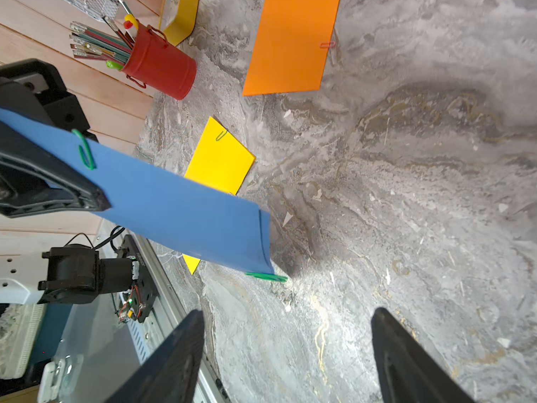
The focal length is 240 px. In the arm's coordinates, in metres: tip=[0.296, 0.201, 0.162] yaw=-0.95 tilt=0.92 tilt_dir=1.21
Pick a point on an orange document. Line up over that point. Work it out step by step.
Orange document: pixel (301, 2)
Going straight down, the gripper lands at: (391, 286)
Gap right in the image ≈ -0.085 m
Gap up in the image ≈ 0.355 m
Image right, in the arm's axes = (cos(yaw), sin(yaw)) = (cos(-0.95), sin(-0.95)) = (0.582, -0.813)
Image up, in the arm's axes = (-sin(yaw), cos(yaw)) = (0.813, 0.582)
Move = gap right × image right + gap up × image up = -0.085 × (0.582, -0.813) + 0.355 × (0.813, 0.582) = (0.239, 0.276) m
Target = tip + move = (0.296, 0.201) + (0.239, 0.276) = (0.535, 0.477) m
Distance to move = √(0.239² + 0.276²) = 0.365 m
Lined up already (within 0.02 m)? 0.365 ≥ 0.02, so no
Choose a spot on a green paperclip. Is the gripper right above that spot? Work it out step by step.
Green paperclip: pixel (87, 157)
Going straight down, the gripper lands at: (391, 286)
Gap right in the image ≈ -0.084 m
Gap up in the image ≈ 0.067 m
Image right, in the arm's axes = (cos(yaw), sin(yaw)) = (cos(-0.95), sin(-0.95)) = (0.582, -0.813)
Image up, in the arm's axes = (-sin(yaw), cos(yaw)) = (0.813, 0.582)
Move = gap right × image right + gap up × image up = -0.084 × (0.582, -0.813) + 0.067 × (0.813, 0.582) = (0.006, 0.107) m
Target = tip + move = (0.296, 0.201) + (0.006, 0.107) = (0.302, 0.308) m
Distance to move = √(0.006² + 0.107²) = 0.107 m
Lined up (within 0.02 m)? 0.107 ≥ 0.02, so no
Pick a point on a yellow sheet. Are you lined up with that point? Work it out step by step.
Yellow sheet: pixel (221, 161)
Going straight down, the gripper lands at: (391, 286)
Gap right in the image ≈ -0.252 m
Gap up in the image ≈ 0.164 m
Image right, in the arm's axes = (cos(yaw), sin(yaw)) = (cos(-0.95), sin(-0.95)) = (0.582, -0.813)
Image up, in the arm's axes = (-sin(yaw), cos(yaw)) = (0.813, 0.582)
Move = gap right × image right + gap up × image up = -0.252 × (0.582, -0.813) + 0.164 × (0.813, 0.582) = (-0.013, 0.300) m
Target = tip + move = (0.296, 0.201) + (-0.013, 0.300) = (0.283, 0.501) m
Distance to move = √((-0.013)² + 0.300²) = 0.300 m
Lined up (within 0.02 m)? 0.300 ≥ 0.02, so no
